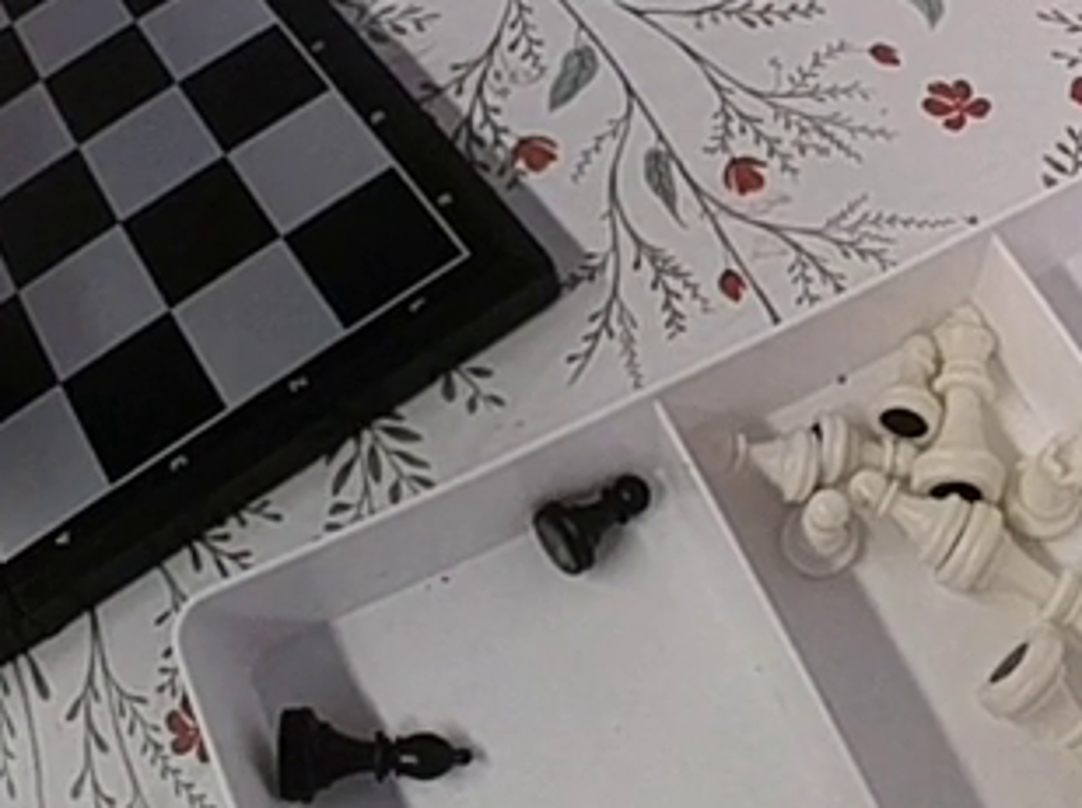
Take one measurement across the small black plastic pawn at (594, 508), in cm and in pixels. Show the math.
Real span ~ 2.3 cm
Edge pixels: (549, 554), (626, 477)
Apparent span = sqrt((626 - 549)**2 + (554 - 477)**2) = 109 px
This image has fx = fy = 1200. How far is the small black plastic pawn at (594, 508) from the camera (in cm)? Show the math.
Distance = focal length * real span / apparent span = 1200 * 2.3 / 109 = 25.3 cm
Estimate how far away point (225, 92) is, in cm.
30.4
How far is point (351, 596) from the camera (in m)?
0.241
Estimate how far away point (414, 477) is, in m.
0.263
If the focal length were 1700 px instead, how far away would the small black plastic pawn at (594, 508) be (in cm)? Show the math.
Distance = focal length * real span / apparent span = 1700 * 2.3 / 109 = 35.9 cm
